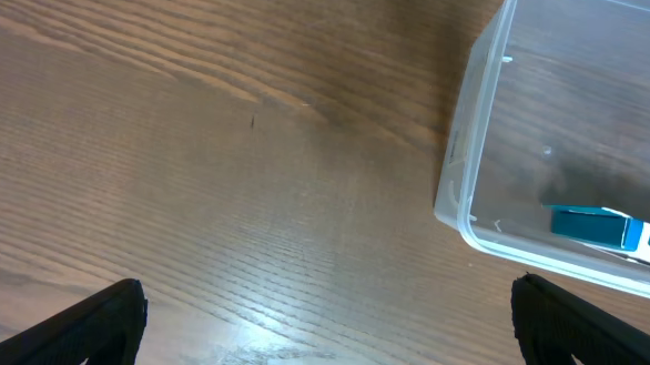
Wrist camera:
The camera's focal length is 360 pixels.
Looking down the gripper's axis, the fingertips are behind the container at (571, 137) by 221 millimetres.
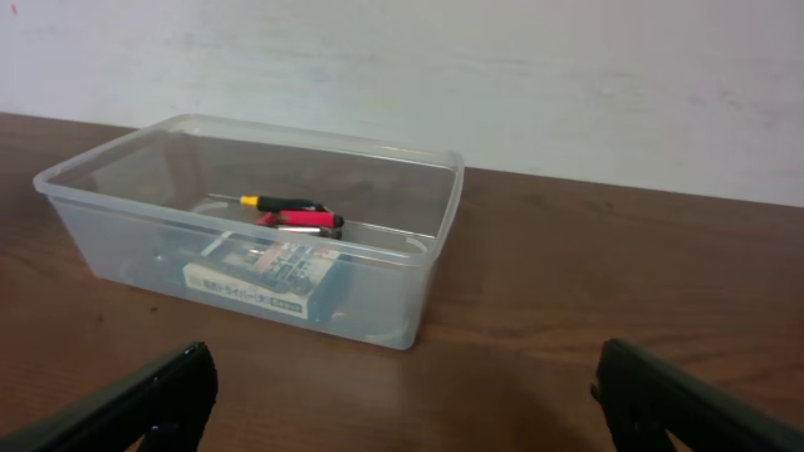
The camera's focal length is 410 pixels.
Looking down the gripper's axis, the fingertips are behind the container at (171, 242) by 194 millimetres.
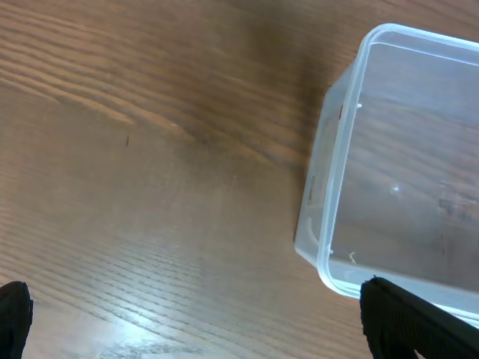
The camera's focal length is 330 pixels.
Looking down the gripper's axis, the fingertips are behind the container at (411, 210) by 193 millimetres.
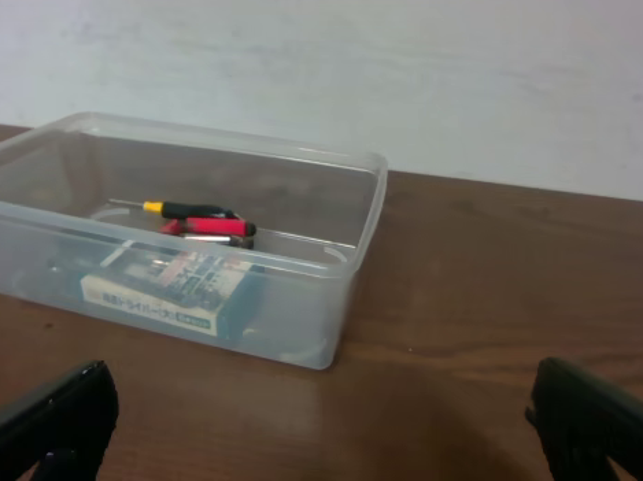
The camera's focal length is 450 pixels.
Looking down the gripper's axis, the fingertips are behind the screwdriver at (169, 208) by 343 millimetres.
